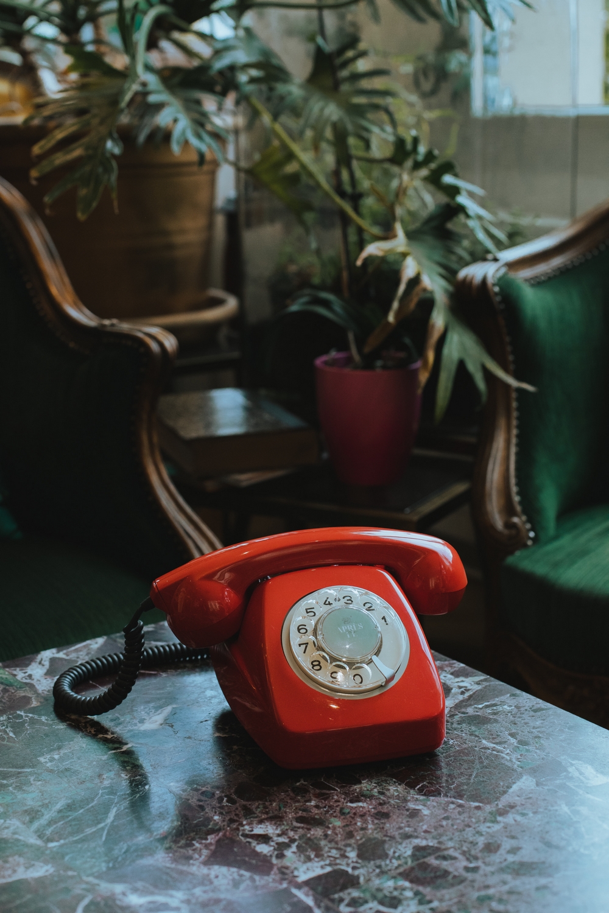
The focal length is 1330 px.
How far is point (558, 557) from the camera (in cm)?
142.3
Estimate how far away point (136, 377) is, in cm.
142.1
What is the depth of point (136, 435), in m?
1.422
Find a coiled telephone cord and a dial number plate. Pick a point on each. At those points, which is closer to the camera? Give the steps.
Coiled telephone cord: pixel (119, 666), depth ≈ 101.8 cm
Dial number plate: pixel (345, 641), depth ≈ 88.9 cm
Depths: 88.9 < 101.8
Answer: dial number plate
